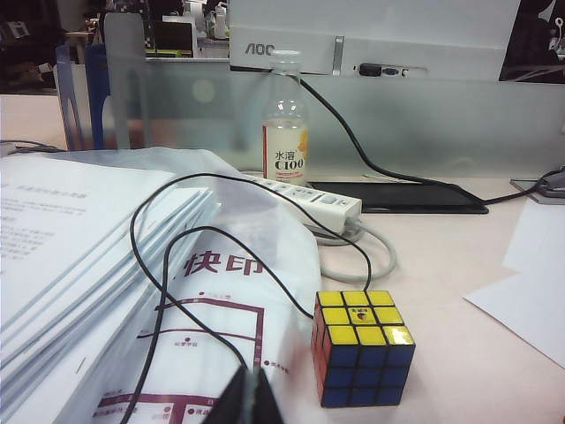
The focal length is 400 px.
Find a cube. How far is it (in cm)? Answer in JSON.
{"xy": [364, 344], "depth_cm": 25.9}
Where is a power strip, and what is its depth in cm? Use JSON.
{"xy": [330, 208], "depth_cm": 47.4}
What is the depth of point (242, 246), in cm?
39.9
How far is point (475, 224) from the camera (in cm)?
55.2
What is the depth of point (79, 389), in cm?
21.3
